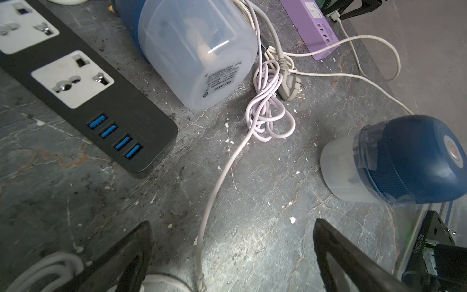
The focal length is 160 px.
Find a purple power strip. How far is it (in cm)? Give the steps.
Position in the image: (309, 19)
Edges: (296, 28), (322, 13)
Span in the image = √((322 - 296)² + (28 - 13)²) = 30 px
True span ≈ 5.7 cm
Distance from the camera = focal length · true span / span in the image = 160 · 5.7 / 30 = 30.4 cm
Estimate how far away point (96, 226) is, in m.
0.12
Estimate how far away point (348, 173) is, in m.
0.20
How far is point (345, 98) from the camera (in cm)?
32.0
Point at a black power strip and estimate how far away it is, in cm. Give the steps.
Position in the image: (94, 98)
Edges: (54, 110), (101, 57)
Span in the image = √((101 - 54)² + (110 - 57)²) = 71 px
True span ≈ 4.9 cm
Distance from the camera = focal length · true span / span in the image = 160 · 4.9 / 71 = 11.0 cm
